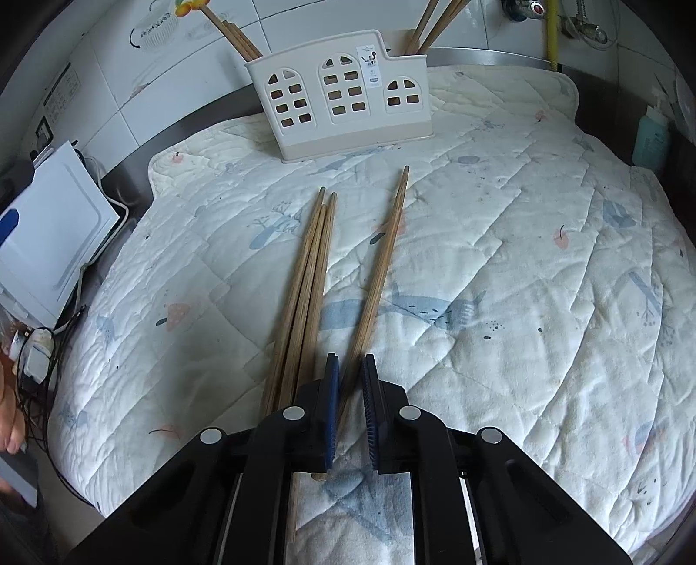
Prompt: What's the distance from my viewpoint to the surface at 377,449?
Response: 2.7 inches

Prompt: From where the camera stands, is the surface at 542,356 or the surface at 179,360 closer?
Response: the surface at 542,356

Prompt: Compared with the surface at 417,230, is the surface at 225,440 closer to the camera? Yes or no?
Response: yes

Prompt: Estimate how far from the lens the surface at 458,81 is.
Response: 10.5 inches

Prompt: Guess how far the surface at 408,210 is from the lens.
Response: 7.5 inches

